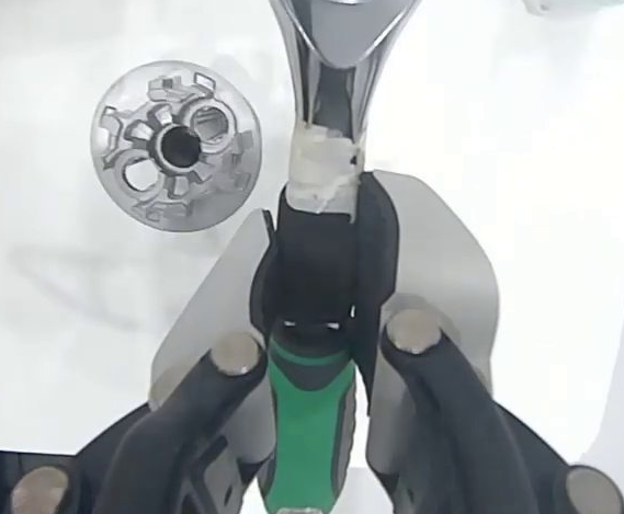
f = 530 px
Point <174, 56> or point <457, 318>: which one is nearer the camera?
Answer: point <457, 318>
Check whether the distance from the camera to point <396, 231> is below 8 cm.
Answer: no
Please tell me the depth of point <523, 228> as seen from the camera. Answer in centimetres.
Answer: 24 cm
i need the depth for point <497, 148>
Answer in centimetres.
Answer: 23 cm
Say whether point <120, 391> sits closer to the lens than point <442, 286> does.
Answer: no
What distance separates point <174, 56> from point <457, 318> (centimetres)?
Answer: 18 cm
